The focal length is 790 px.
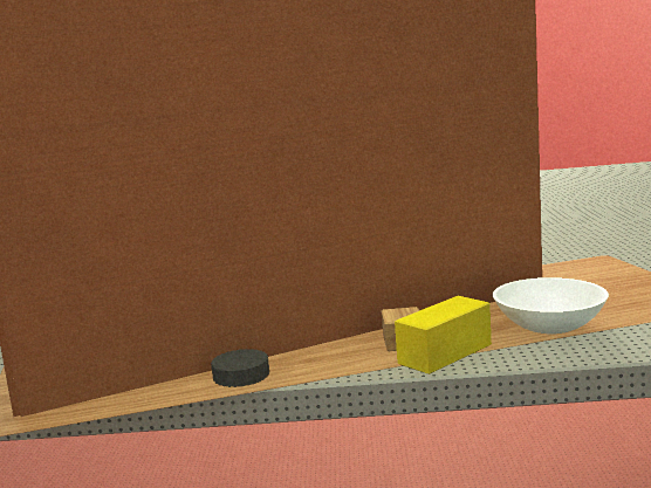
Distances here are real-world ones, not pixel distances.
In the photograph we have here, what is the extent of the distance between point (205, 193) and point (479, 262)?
0.915 feet

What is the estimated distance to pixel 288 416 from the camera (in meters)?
0.62

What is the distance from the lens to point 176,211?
62.0 cm

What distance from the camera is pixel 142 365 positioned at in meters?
0.63

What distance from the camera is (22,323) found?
0.59m

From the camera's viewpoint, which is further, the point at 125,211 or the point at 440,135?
the point at 440,135

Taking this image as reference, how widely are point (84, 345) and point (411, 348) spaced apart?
0.25m

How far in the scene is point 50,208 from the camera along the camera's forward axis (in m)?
0.58

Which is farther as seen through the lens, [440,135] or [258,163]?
[440,135]

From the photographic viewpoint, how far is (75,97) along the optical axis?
0.57 meters

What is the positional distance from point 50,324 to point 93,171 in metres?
0.12

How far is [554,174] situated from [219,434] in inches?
39.85

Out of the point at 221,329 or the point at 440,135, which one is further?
the point at 440,135

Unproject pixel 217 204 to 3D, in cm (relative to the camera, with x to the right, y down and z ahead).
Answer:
(-8.7, -3.2, 63.3)

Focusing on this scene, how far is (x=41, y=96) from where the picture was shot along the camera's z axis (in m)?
0.56

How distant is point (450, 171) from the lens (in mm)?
721

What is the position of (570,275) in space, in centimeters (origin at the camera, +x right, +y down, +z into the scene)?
(25.6, 3.3, 83.1)

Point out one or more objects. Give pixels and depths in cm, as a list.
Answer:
- bowl [550,300]: 72.5 cm
- cap [240,368]: 62.1 cm
- block [443,334]: 61.7 cm
